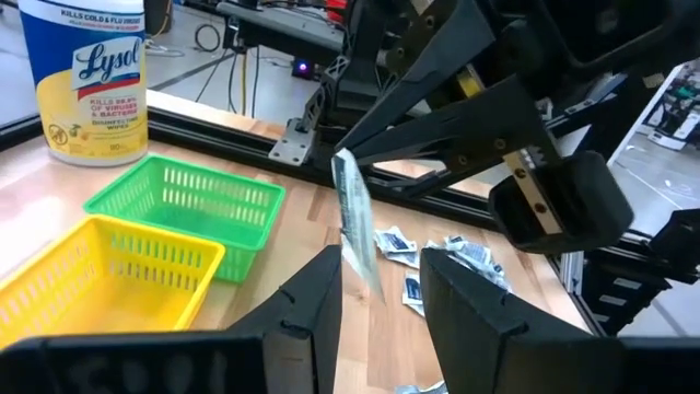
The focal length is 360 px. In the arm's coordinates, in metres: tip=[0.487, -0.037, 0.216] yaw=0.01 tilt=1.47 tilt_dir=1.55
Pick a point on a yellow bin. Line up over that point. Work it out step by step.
Yellow bin: at (117, 279)
Going straight down, the gripper lands: below the image
Gap right in the image ≈ -0.169 m
Gap up in the image ≈ 0.150 m
Image right, in the arm's axes = (cos(yaw), sin(yaw)) = (cos(0.01), sin(0.01)) = (1.000, 0.010)
Image up, in the arm's axes = (-sin(yaw), cos(yaw)) = (-0.010, 1.000)
Move = gap right × image right + gap up × image up = -0.169 × (1.000, 0.010) + 0.150 × (-0.010, 1.000) = (-0.171, 0.148) m
Goal = tip + move = (0.487, -0.037) + (-0.171, 0.148) = (0.316, 0.111) m
Length of the move = √((-0.171)² + 0.148²) = 0.226 m
Already lined up (within 0.02 m)? 0.226 ≥ 0.02, so no
